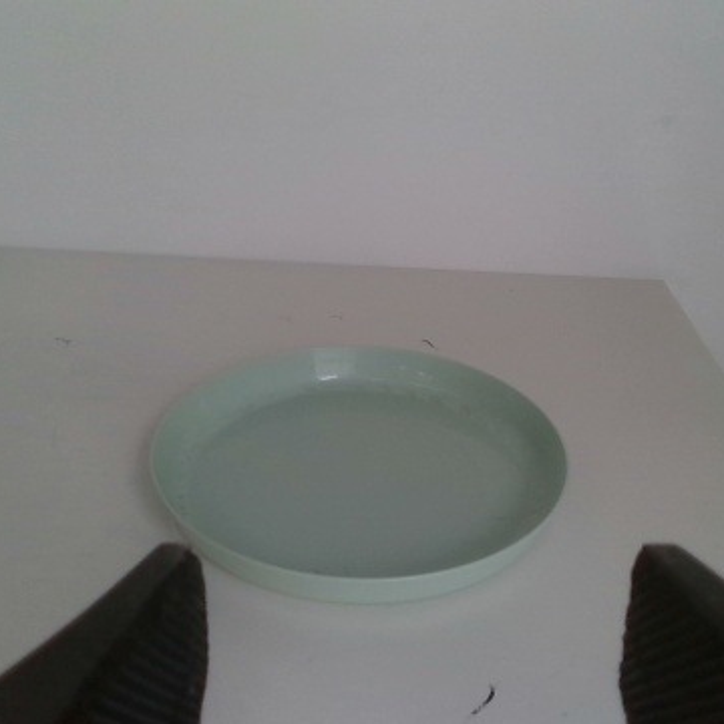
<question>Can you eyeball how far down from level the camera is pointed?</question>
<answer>28°</answer>
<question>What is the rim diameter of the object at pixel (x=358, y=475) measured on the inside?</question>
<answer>180 mm</answer>
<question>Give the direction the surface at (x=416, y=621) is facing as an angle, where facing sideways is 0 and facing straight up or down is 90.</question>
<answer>90°</answer>
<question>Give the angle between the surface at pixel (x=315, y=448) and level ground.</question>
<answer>1°</answer>
